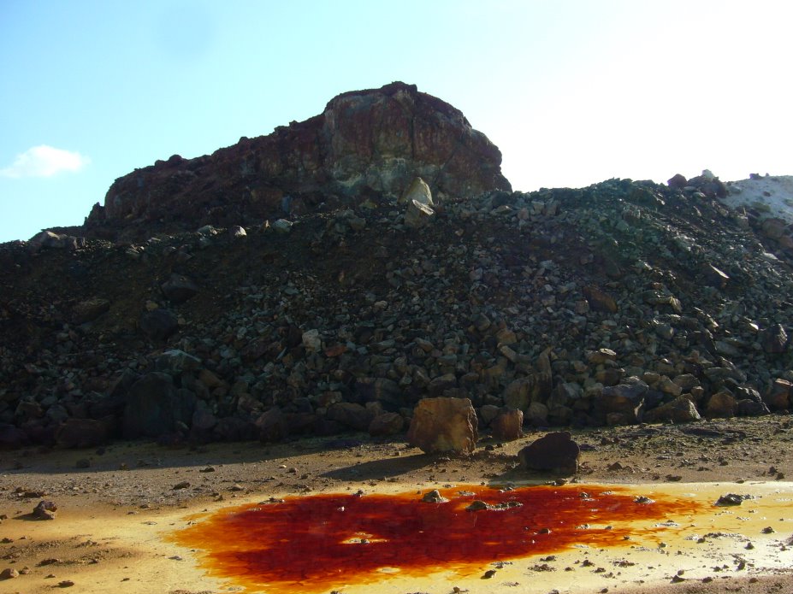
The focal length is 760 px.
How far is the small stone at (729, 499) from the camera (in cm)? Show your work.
Edges: (716, 501), (743, 501)
Actual size ≈ 36.7 cm
Size in the image = 743 − 716 = 27 px
Depth = focal length × actual size / size in the image = 760 × 36.7 / 27 = 1033.0 cm
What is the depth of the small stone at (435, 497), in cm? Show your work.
Edges: (421, 498), (448, 501)
Actual size ≈ 38.7 cm
Size in the image = √((448 − 421)² + (501 − 498)²) = 27 px
Depth = focal length × actual size / size in the image = 760 × 38.7 / 27 = 1089.3 cm
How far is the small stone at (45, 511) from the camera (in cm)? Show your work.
Edges: (32, 510), (56, 510)
Actual size ≈ 33.2 cm
Size in the image = 56 − 32 = 24 px
Depth = focal length × actual size / size in the image = 760 × 33.2 / 24 = 1051.3 cm
